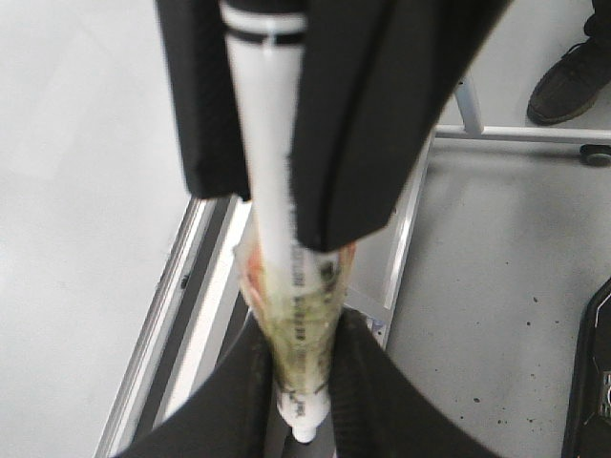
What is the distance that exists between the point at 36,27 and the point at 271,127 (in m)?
0.197

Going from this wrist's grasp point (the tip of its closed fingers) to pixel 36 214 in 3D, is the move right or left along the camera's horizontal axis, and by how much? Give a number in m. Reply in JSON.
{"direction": "left", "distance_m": 0.122}

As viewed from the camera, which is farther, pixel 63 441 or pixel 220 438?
pixel 63 441

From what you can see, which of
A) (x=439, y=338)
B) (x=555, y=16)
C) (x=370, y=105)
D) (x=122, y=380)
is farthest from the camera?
(x=555, y=16)

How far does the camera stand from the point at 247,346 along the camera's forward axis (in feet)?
0.298

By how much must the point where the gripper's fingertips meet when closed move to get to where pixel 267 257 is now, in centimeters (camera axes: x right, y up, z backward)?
(-0.6, 2.5, 3.6)

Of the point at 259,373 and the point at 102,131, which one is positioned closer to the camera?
the point at 259,373

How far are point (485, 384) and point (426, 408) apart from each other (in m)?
0.939

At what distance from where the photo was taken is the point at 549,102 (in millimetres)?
1015

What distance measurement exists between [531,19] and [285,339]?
1.271 metres

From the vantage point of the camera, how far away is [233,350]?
0.090 metres

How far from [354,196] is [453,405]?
96.6 cm

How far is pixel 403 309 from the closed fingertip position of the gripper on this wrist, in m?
0.946

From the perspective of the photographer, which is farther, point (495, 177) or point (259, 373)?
point (495, 177)

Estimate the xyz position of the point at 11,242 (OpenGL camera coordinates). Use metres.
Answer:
(-0.128, -0.014, -0.207)

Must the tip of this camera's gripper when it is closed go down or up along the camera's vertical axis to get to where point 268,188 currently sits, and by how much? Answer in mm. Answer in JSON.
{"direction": "up", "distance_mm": 36}

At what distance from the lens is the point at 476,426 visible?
88.2cm

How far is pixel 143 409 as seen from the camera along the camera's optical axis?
280 mm

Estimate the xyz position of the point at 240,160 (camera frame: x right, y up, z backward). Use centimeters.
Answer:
(-1.1, 0.8, -7.7)

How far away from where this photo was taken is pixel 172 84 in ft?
0.225

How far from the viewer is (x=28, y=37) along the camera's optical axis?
0.670ft

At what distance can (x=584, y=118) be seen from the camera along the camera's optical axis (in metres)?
1.002

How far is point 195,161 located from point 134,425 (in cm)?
25.2

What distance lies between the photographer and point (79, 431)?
9.71 inches

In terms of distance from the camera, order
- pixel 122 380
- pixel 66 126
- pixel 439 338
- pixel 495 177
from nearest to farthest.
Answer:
pixel 66 126 → pixel 122 380 → pixel 439 338 → pixel 495 177

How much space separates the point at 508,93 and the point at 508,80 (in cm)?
3.6

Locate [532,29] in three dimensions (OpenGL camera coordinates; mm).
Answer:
(536, 429, -1127)
